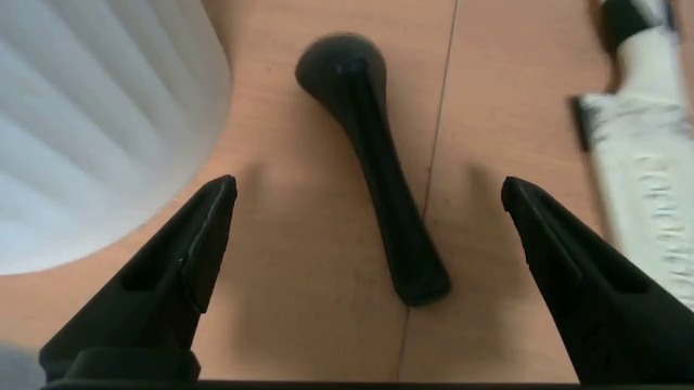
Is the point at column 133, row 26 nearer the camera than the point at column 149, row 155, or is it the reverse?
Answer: point at column 133, row 26
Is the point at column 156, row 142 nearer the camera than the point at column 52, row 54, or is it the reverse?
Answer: point at column 52, row 54
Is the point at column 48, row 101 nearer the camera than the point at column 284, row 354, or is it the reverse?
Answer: point at column 48, row 101
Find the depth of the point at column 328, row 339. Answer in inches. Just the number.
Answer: 6.4
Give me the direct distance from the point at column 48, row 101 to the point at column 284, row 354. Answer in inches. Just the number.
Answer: 5.2
